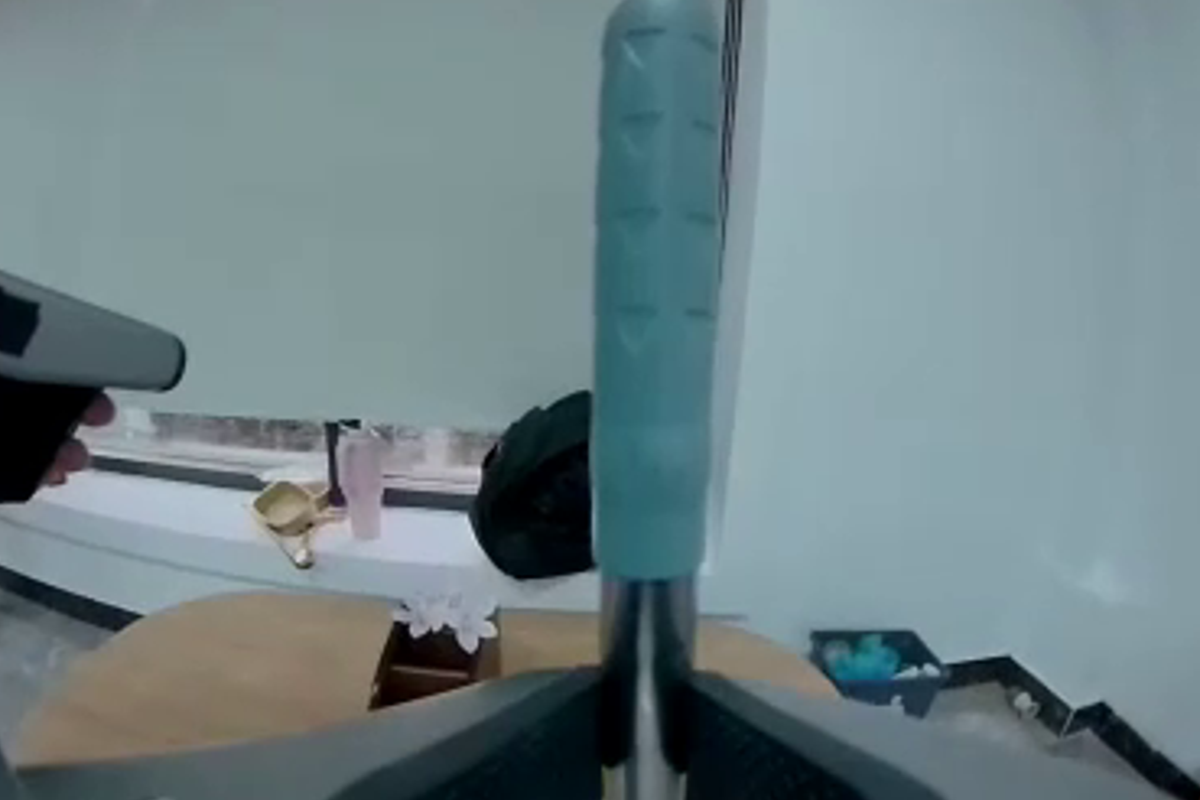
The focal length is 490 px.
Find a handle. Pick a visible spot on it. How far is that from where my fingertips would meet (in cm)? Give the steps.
Where the fingertips would meet: pixel (619, 667), depth: about 10.7 cm
Handle: pixel (658, 102), depth: about 7.4 cm
Forward = object depth - fingertip depth = 7.4 - 10.7 = -3.3 cm
Right of the fingertips: about 0.8 cm
Down from the fingertips: about -11.0 cm
Straight-line distance = sqrt(forward^2 + right^2 + down^2) = sqrt((-3.3)^2 + 0.8^2 + (-11.0)^2) = 11.5 cm
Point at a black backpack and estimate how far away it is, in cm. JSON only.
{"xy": [528, 518], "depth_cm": 91.3}
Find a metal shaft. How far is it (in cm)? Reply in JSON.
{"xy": [652, 622], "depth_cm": 9.3}
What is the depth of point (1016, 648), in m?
1.152
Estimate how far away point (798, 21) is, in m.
0.792
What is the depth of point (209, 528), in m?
0.928
